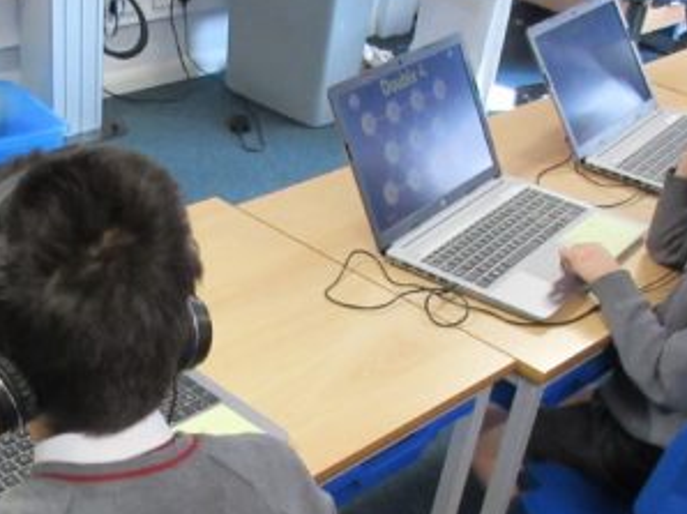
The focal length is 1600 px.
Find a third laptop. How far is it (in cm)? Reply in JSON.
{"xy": [455, 185], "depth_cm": 189.9}
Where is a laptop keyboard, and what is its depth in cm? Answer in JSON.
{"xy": [14, 457], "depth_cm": 143.0}
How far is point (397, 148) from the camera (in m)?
1.805
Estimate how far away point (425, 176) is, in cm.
184.9
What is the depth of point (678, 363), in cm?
166.9
